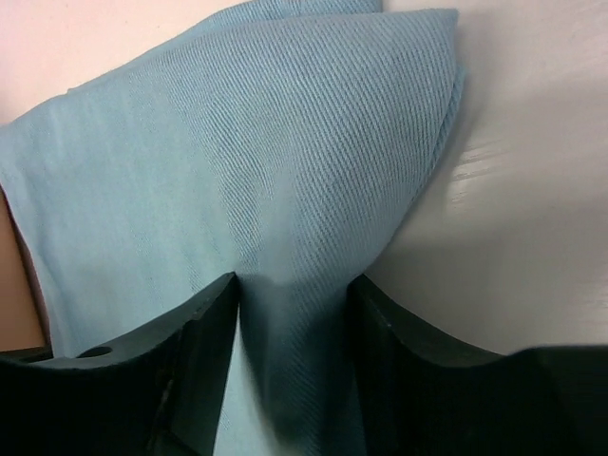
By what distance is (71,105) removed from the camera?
22.2cm

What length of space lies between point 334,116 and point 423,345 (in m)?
0.071

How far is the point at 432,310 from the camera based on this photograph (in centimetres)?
13.3

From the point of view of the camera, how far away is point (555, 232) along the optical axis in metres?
0.107

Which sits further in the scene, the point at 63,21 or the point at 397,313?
the point at 63,21

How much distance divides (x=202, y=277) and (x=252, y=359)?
0.170 ft

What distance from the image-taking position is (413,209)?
0.430 ft

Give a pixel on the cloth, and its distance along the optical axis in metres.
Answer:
[267,142], 0.136 metres

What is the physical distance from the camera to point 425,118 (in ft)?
0.366

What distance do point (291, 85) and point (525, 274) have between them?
0.095 metres

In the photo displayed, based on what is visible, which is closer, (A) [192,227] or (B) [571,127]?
(B) [571,127]

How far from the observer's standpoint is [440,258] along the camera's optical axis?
129mm

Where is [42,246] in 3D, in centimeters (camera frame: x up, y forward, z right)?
(-1.1, 27.0, -19.1)

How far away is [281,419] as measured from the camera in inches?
5.10

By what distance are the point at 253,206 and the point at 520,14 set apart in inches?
4.03

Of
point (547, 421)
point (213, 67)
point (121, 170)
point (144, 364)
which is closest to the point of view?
point (547, 421)

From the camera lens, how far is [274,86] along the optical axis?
12.8 cm

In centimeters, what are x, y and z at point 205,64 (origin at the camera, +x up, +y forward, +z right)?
(7.0, 15.6, -4.2)
